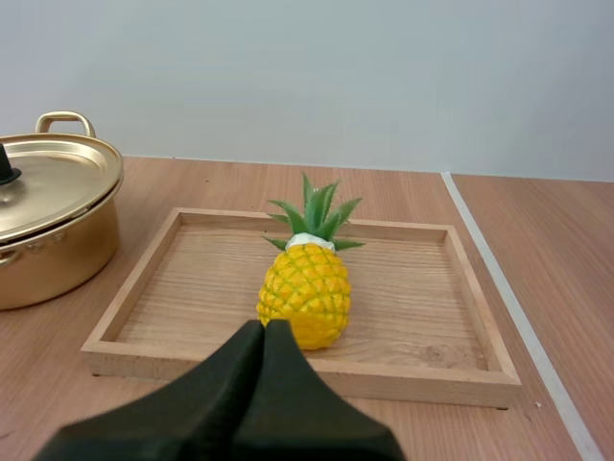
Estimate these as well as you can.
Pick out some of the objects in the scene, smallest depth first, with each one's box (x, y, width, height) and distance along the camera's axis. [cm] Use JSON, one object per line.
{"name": "yellow toy pineapple", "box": [257, 174, 106, 176], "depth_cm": 21.6}
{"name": "gold metal pot", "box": [0, 111, 123, 199], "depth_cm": 24.9}
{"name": "wooden tray", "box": [83, 208, 437, 199], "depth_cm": 26.4}

